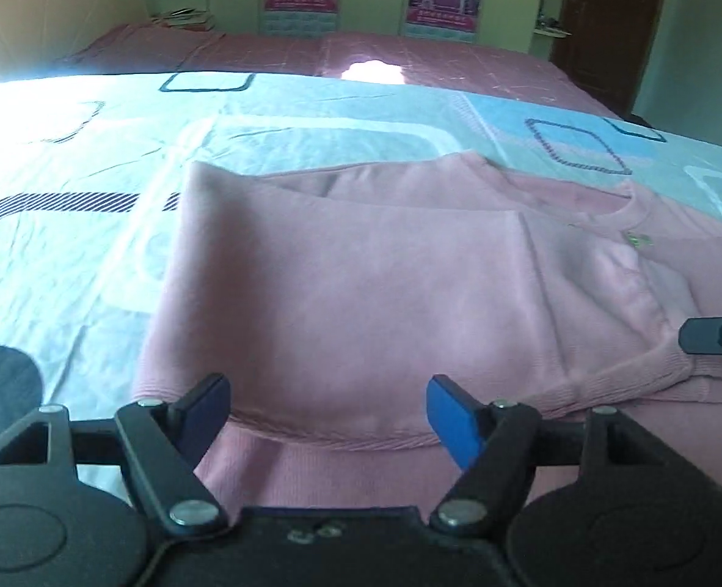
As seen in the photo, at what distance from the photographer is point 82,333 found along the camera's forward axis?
20.0 cm

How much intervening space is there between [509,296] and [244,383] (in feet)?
0.484

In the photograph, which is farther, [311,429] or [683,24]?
[683,24]

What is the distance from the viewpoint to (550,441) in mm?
93

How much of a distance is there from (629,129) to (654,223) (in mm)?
268

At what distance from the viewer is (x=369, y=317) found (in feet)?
0.734

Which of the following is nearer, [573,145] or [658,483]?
[658,483]

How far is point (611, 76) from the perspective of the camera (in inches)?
105.96

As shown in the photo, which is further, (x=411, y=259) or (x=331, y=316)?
(x=411, y=259)

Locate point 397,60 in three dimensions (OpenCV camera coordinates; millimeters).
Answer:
(129, -760, 1353)

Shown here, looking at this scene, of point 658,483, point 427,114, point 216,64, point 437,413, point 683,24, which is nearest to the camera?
point 658,483

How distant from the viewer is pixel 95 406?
0.173 meters

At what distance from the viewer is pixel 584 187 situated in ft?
1.125

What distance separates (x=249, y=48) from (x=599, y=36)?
248.0 centimetres

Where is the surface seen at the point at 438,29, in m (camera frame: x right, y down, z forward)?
(0.439, -1.399, 2.114)

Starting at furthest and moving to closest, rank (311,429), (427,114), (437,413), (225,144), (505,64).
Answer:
(505,64) > (427,114) > (225,144) > (311,429) > (437,413)

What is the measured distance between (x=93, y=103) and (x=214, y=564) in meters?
0.504

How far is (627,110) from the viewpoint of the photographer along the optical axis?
2.889 m

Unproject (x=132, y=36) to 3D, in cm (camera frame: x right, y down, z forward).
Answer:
(-89.8, -101.8, 142.9)

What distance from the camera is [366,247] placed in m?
0.263

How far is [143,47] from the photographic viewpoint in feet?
4.490

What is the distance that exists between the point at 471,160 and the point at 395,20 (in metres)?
2.176

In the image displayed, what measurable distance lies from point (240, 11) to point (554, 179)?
2282 mm
